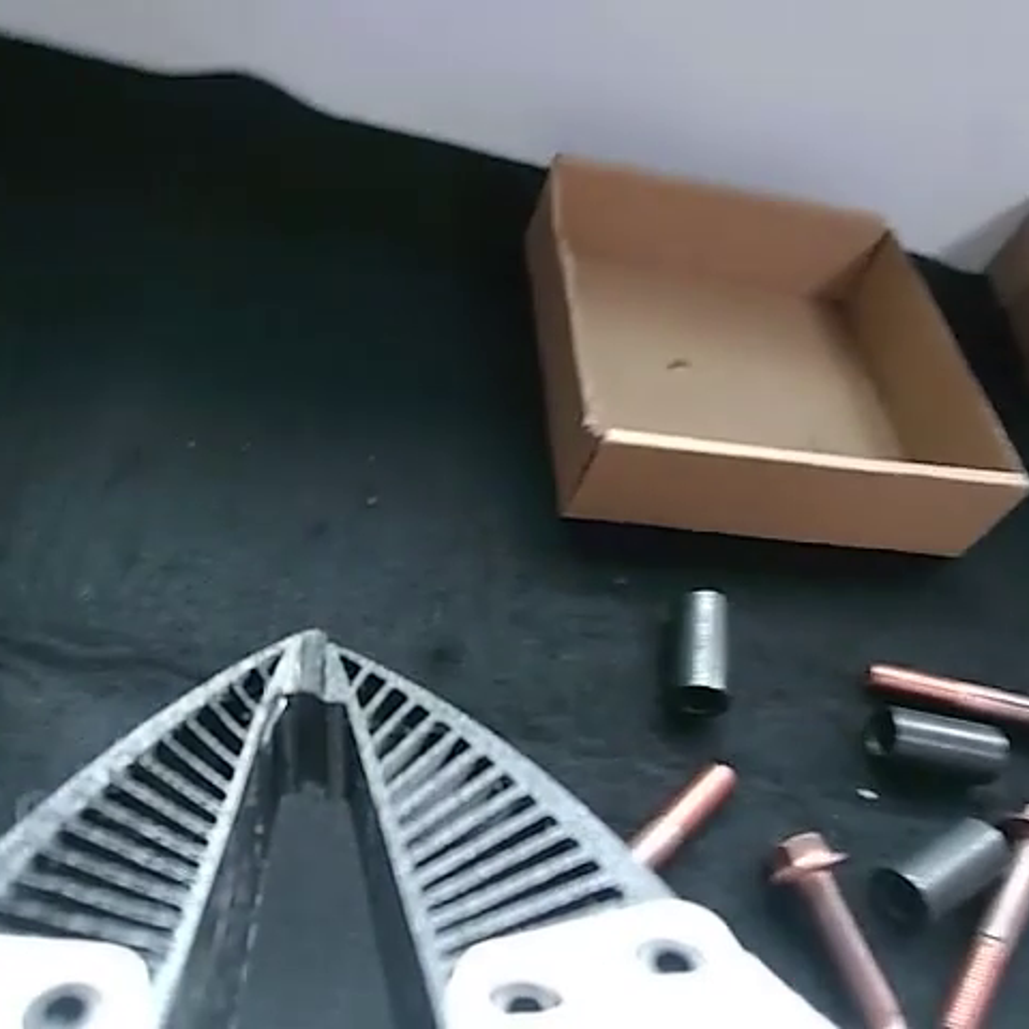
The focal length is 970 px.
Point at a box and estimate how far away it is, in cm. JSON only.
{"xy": [781, 485], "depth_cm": 30.4}
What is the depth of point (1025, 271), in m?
0.435
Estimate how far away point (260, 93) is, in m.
0.414
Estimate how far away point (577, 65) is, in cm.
42.3
